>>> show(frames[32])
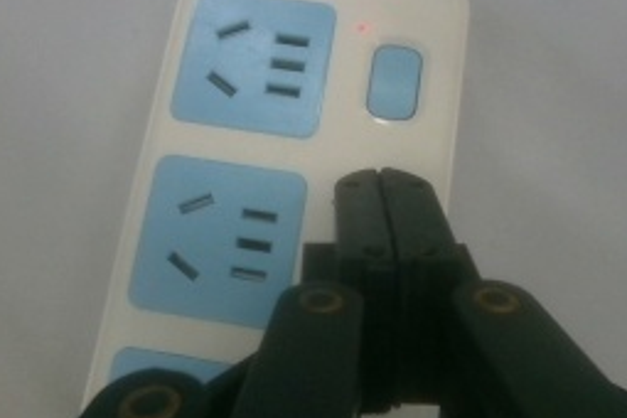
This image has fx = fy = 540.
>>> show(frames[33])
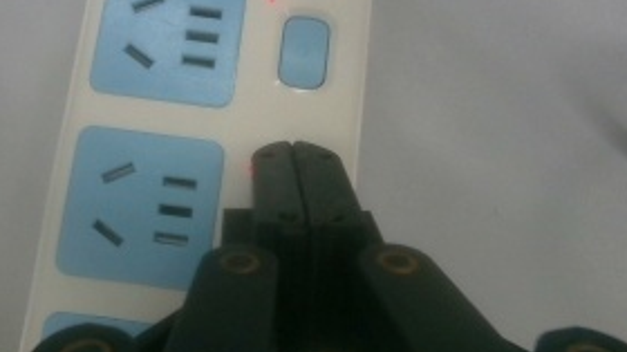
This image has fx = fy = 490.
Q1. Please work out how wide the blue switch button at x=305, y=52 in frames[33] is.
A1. Close to 0.012 metres.

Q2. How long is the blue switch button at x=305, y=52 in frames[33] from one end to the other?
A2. I'd put the blue switch button at x=305, y=52 in frames[33] at 0.019 metres.

